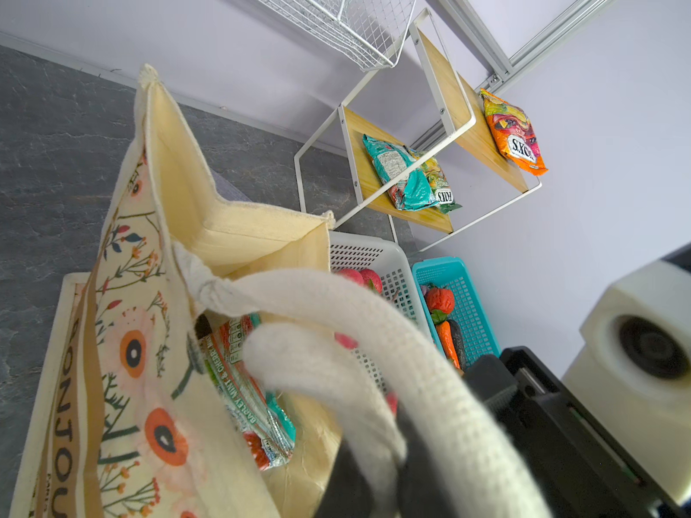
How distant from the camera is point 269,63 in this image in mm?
542

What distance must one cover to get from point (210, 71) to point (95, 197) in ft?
0.91

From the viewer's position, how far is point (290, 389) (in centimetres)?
8.0

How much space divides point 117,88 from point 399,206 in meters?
0.46

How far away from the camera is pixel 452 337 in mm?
723

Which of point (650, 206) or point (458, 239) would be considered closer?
point (650, 206)

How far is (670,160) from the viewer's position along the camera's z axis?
0.49 meters

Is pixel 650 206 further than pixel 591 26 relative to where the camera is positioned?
No

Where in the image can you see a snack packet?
[247, 394]

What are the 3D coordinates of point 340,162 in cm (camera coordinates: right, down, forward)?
(-0.7, -23.5, 75.7)

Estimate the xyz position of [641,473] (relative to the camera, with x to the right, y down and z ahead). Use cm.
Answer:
(10.6, 7.2, 9.4)

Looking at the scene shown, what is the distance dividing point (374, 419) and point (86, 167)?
0.49 meters

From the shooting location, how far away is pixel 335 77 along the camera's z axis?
0.60 meters

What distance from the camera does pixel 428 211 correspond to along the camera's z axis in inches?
23.87

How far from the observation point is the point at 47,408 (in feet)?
1.01

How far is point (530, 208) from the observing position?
671 mm

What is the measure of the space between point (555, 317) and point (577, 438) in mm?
674

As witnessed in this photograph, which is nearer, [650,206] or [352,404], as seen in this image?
[352,404]
